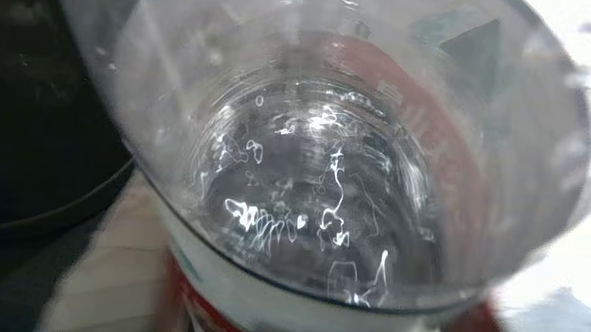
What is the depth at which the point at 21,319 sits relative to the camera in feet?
0.441

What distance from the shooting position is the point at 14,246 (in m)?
0.143

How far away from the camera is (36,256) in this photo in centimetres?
14.1

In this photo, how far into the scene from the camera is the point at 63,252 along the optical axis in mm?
143

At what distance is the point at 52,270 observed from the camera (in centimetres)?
14.1

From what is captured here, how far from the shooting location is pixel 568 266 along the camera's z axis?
16.2cm

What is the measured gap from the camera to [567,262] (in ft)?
0.534
